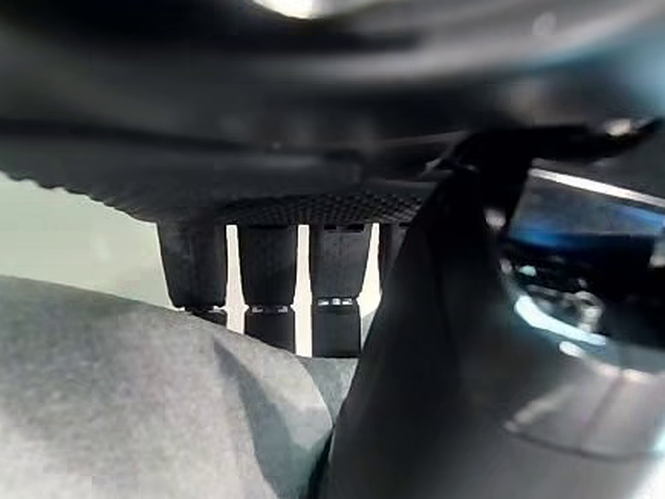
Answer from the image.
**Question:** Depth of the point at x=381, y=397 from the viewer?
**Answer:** approximately 0.068 m

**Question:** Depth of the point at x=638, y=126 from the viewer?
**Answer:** approximately 0.057 m

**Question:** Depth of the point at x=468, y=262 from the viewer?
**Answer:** approximately 0.055 m

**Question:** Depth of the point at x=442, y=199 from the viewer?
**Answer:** approximately 0.063 m

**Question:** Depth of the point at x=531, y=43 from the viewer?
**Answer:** approximately 0.047 m

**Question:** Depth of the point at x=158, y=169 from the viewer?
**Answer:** approximately 0.065 m

